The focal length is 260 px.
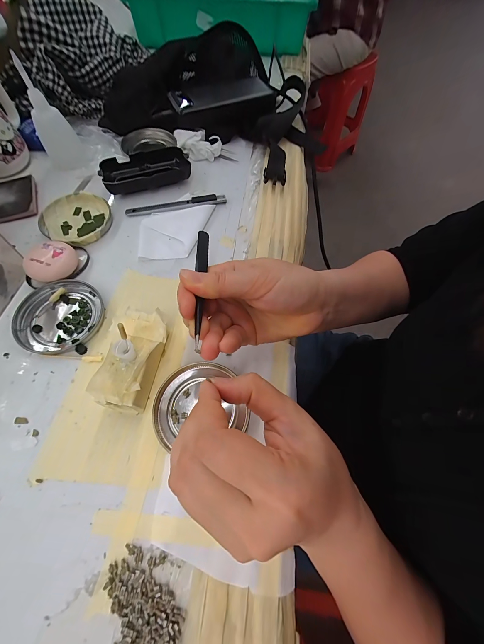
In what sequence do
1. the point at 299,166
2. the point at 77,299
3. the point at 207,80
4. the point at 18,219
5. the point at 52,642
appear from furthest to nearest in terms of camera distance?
the point at 207,80 > the point at 299,166 > the point at 18,219 > the point at 77,299 > the point at 52,642

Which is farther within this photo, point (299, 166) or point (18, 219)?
point (299, 166)

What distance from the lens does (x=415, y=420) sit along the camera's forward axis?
0.200 m

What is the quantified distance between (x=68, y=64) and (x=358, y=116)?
196.8 centimetres

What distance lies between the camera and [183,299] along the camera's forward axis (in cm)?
17.0

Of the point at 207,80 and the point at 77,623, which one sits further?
the point at 207,80

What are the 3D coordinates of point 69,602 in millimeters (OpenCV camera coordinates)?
(-113, 185, 168)

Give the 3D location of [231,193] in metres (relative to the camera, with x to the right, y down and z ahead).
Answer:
(-0.015, -0.177, 0.350)

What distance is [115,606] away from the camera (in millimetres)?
165

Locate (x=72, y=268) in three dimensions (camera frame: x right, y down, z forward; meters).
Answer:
(-0.178, -0.057, 0.269)

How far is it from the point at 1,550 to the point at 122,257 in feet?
0.859

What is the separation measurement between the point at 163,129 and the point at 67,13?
0.265 metres

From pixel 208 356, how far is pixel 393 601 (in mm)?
200

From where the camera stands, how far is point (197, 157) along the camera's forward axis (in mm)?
374

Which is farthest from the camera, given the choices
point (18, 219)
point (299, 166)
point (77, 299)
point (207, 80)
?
point (207, 80)

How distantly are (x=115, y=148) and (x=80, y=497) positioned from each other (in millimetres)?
421

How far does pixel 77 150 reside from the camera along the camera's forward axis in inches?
13.51

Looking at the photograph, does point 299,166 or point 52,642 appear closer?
point 52,642

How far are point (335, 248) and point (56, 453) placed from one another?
6.376 feet

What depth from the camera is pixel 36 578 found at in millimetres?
173

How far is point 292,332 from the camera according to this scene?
0.209 meters

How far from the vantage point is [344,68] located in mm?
1288

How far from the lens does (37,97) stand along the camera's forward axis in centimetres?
29.3
